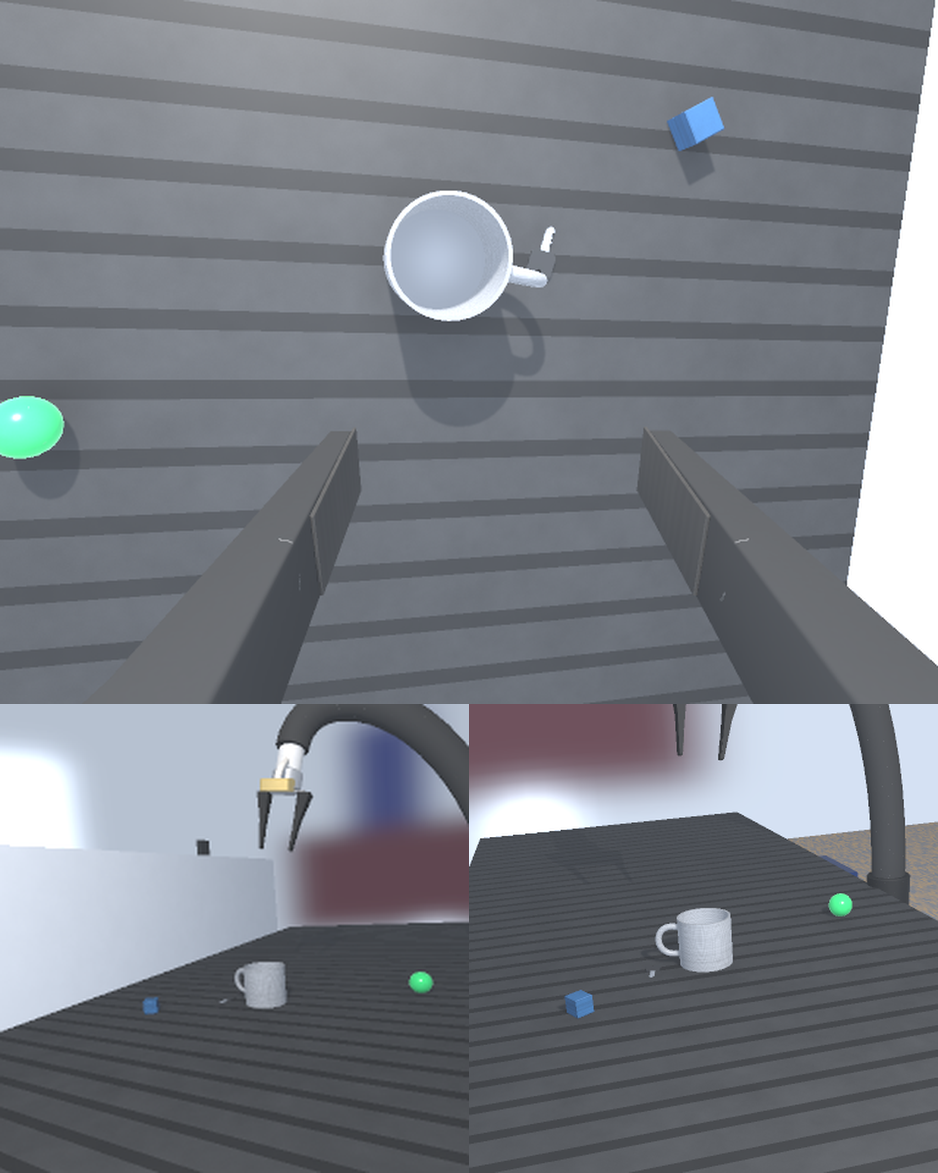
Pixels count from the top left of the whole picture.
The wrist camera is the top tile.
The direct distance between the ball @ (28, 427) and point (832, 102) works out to 0.690 m.
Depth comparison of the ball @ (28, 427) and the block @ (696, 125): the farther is the block.
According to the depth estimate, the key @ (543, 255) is 0.428 m from the camera.
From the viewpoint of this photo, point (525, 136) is 0.414 m away.
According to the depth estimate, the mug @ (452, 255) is 0.413 m from the camera.
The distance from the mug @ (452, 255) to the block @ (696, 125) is 0.221 m.
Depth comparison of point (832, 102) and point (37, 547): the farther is point (832, 102).
